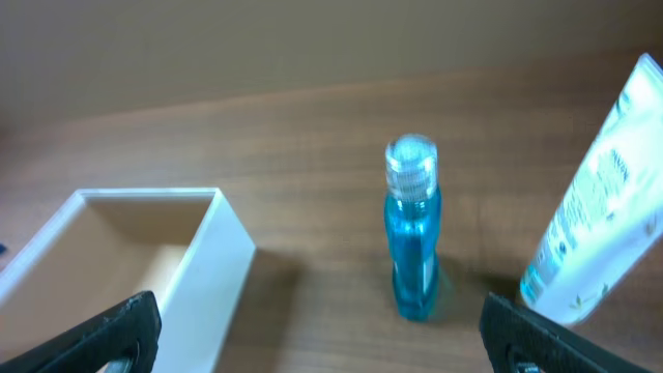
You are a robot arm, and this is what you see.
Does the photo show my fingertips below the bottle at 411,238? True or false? True.
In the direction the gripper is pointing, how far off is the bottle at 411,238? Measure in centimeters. About 11 centimeters.
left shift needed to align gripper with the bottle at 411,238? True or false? False.
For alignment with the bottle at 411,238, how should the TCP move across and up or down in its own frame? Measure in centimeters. The sideways and vertical offset from the gripper's axis to the bottle at 411,238 is 5 centimeters right and 5 centimeters down.
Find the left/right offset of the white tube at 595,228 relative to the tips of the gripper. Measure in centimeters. Roughly 15 centimeters right for the white tube at 595,228.
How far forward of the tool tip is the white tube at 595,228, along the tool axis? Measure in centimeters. Around 9 centimeters to go.
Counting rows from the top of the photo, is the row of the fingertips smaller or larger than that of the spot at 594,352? The row number is smaller for the fingertips.
